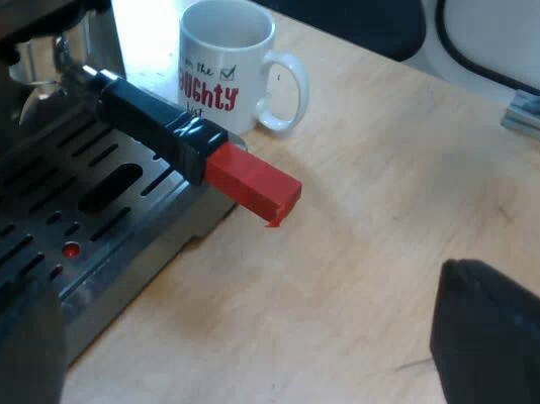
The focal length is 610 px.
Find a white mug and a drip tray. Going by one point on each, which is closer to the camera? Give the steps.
White mug: at (227, 56), depth ≈ 49.0 cm
Drip tray: at (80, 211), depth ≈ 40.7 cm
Compare the depths: 40.7 < 49.0
Answer: drip tray
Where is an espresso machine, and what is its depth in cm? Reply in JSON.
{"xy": [42, 214], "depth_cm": 40.0}
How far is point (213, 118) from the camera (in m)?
0.538
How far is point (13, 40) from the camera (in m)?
0.315
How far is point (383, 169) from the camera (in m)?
0.541
